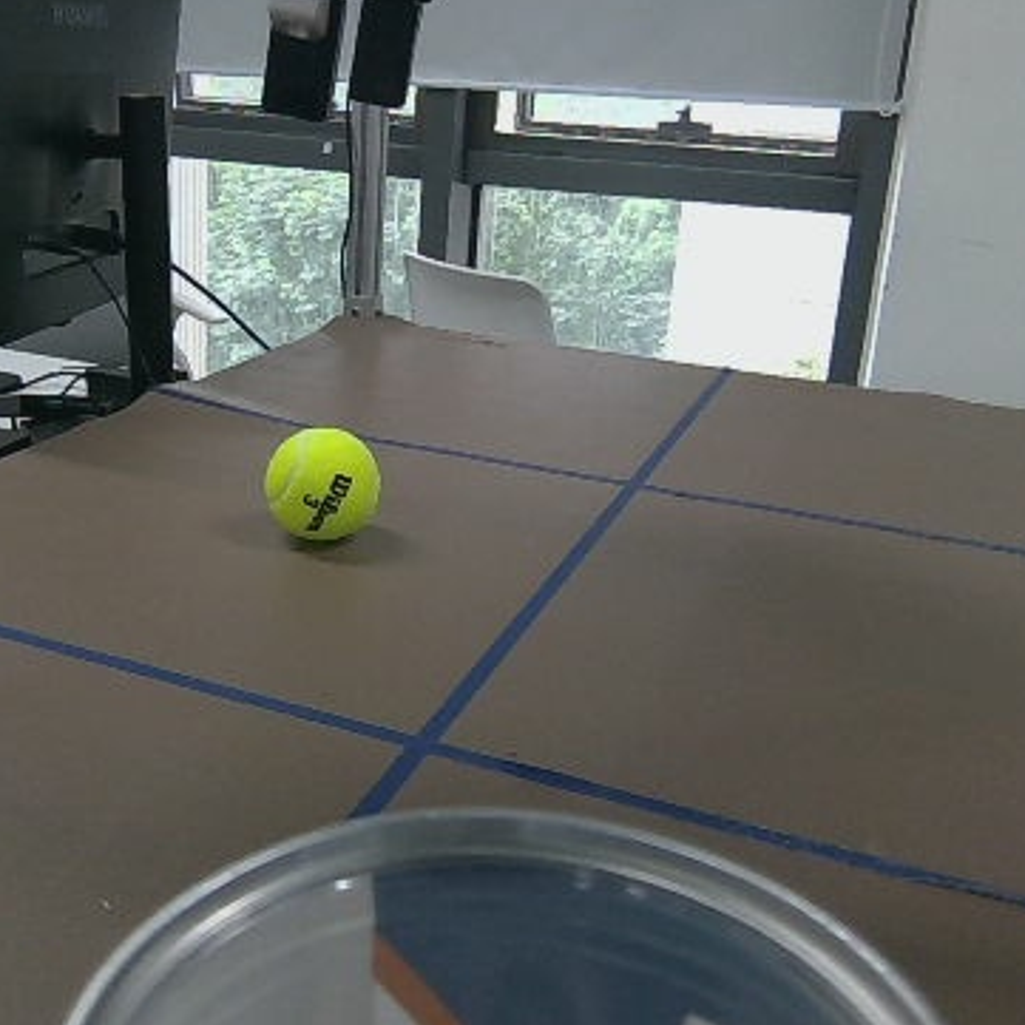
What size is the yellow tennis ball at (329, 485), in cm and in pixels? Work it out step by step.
Physical size ~ 6.7 cm
Edge pixels: (265, 485), (379, 485)
Apparent size = 379 - 265 = 114 px
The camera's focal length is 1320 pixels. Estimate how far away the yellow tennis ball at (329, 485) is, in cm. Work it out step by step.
Depth = focal length * physical size / apparent size = 1320 * 6.7 / 114 = 77.6 cm
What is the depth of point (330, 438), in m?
0.780
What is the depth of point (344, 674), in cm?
63.0
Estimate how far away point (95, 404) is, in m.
1.203
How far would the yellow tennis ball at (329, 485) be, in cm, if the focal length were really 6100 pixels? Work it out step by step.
Depth = focal length * physical size / apparent size = 6100 * 6.7 / 114 = 358.5 cm
